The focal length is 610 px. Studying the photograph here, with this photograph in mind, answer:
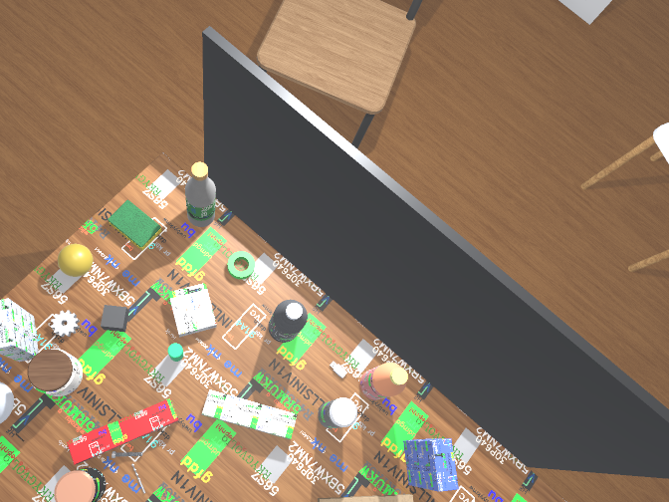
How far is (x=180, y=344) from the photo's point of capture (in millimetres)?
1222

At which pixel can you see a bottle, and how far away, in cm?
(200, 196), 115.8 cm

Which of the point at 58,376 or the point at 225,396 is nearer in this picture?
the point at 58,376

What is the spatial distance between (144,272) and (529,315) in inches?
30.11

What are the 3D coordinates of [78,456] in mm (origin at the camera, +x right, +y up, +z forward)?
(-469, -376, 1091)

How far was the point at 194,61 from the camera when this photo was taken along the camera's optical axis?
237.5 centimetres

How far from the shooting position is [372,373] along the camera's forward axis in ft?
3.86

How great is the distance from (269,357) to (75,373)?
37.5cm

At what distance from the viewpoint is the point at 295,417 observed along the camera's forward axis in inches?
46.74

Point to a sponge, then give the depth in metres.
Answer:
[134, 225], 1.247 metres

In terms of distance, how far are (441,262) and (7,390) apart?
0.85 metres

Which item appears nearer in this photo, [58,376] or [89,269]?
[58,376]

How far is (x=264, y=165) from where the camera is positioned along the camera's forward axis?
4.589 feet

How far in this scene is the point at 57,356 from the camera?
3.540 ft

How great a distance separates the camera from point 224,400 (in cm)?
117.0

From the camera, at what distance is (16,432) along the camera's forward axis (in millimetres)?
1111

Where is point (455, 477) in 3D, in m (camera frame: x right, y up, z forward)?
(0.214, -0.401, 1.082)

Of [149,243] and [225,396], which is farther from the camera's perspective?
[149,243]

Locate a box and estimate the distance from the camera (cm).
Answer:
(121, 431), 111.8 cm

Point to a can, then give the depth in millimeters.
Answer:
[337,413], 1111 millimeters

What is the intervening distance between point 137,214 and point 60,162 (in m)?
1.09
